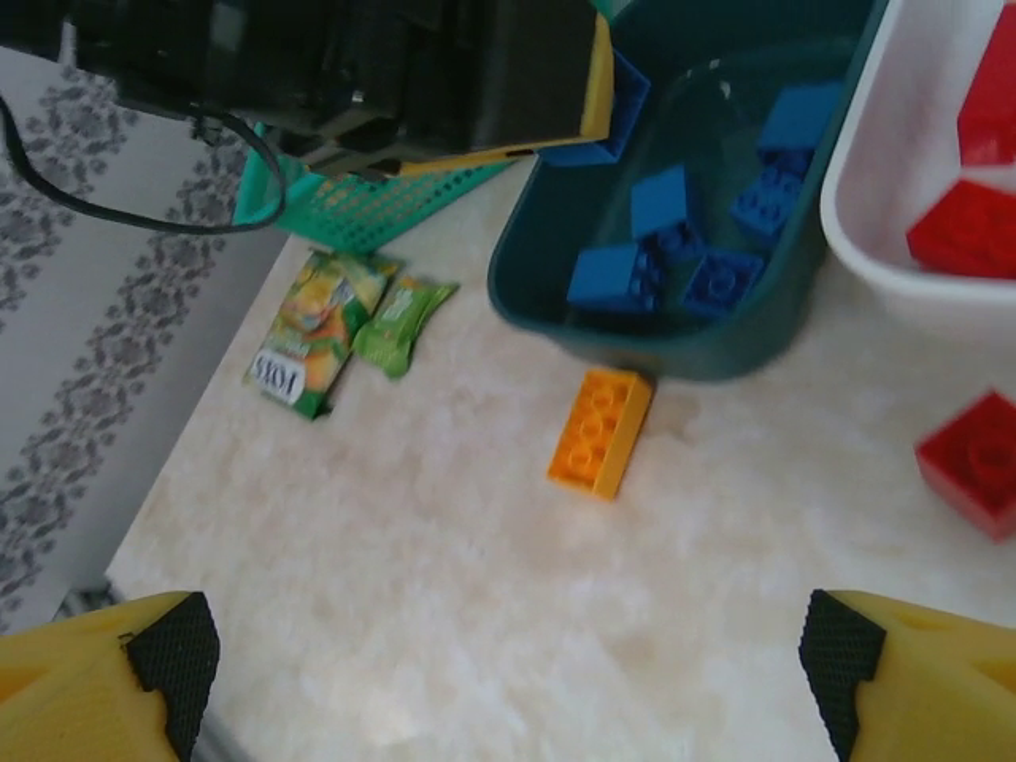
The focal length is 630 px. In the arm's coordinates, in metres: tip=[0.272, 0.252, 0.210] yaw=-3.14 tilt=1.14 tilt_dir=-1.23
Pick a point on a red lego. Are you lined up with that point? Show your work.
Red lego: at (969, 459)
Going straight down, the gripper lands at: (824, 719)
Gap right in the image ~ 0.072 m
Gap up in the image ~ 0.069 m
Image right, in the arm's axes = (cos(yaw), sin(yaw)) = (cos(-3.14), sin(-3.14)) = (-1.000, -0.002)
Image up, in the arm's axes = (-sin(yaw), cos(yaw)) = (0.002, -1.000)
Move = gap right * image right + gap up * image up = 0.072 * (-1.000, -0.002) + 0.069 * (0.002, -1.000) = (-0.072, -0.069) m
Goal = tip + move = (0.272, 0.252) + (-0.072, -0.069) = (0.200, 0.183) m
Length of the move = sqrt((-0.072)**2 + (-0.069)**2) = 0.100 m
Lined up (within 0.02 m)? 0.100 >= 0.02, so no
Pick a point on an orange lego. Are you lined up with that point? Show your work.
Orange lego: at (611, 404)
Going straight down, the gripper lands at: (824, 719)
Gap right in the image ~ -0.060 m
Gap up in the image ~ 0.145 m
Image right, in the arm's axes = (cos(yaw), sin(yaw)) = (cos(-3.14), sin(-3.14)) = (-1.000, -0.002)
Image up, in the arm's axes = (-sin(yaw), cos(yaw)) = (0.002, -1.000)
Move = gap right * image right + gap up * image up = -0.060 * (-1.000, -0.002) + 0.145 * (0.002, -1.000) = (0.060, -0.145) m
Goal = tip + move = (0.272, 0.252) + (0.060, -0.145) = (0.332, 0.107) m
Length of the move = sqrt(0.060**2 + (-0.145)**2) = 0.157 m
Lined up (within 0.02 m)? 0.157 >= 0.02, so no
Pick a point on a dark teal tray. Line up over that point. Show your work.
Dark teal tray: at (718, 59)
Going straight down, the gripper lands at: (824, 719)
Gap right in the image ~ 0.039 m, ignoring height (the point only appears left of the landing spot because of the viewpoint)
Gap up in the image ~ 0.368 m
Image right, in the arm's axes = (cos(yaw), sin(yaw)) = (cos(-3.14), sin(-3.14)) = (-1.000, -0.002)
Image up, in the arm's axes = (-sin(yaw), cos(yaw)) = (0.002, -1.000)
Move = gap right * image right + gap up * image up = 0.039 * (-1.000, -0.002) + 0.368 * (0.002, -1.000) = (-0.038, -0.368) m
Goal = tip + move = (0.272, 0.252) + (-0.038, -0.368) = (0.234, -0.116) m
Length of the move = sqrt((-0.038)**2 + (-0.368)**2) = 0.370 m
Lined up to begin with (within 0.02 m)? 0.370 >= 0.02, so no
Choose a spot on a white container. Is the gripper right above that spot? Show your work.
White container: at (894, 162)
Going straight down, the gripper lands at: (824, 719)
Gap right in the image ~ 0.094 m
Gap up in the image ~ 0.222 m
Image right, in the arm's axes = (cos(yaw), sin(yaw)) = (cos(-3.14), sin(-3.14)) = (-1.000, -0.002)
Image up, in the arm's axes = (-sin(yaw), cos(yaw)) = (0.002, -1.000)
Move = gap right * image right + gap up * image up = 0.094 * (-1.000, -0.002) + 0.222 * (0.002, -1.000) = (-0.094, -0.222) m
Goal = tip + move = (0.272, 0.252) + (-0.094, -0.222) = (0.178, 0.030) m
Length of the move = sqrt((-0.094)**2 + (-0.222)**2) = 0.241 m
Lined up (within 0.02 m)? 0.241 >= 0.02, so no
